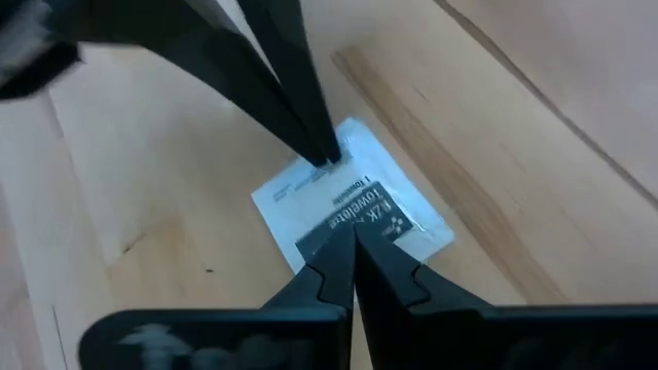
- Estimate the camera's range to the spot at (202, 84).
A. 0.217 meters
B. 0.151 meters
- B. 0.151 meters
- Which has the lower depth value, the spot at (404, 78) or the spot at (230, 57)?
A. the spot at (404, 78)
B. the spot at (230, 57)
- B. the spot at (230, 57)
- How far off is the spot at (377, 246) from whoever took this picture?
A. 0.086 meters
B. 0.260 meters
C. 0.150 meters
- A. 0.086 meters
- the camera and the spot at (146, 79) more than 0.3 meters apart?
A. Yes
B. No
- B. No
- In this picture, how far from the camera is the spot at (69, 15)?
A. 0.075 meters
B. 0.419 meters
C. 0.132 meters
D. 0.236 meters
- A. 0.075 meters
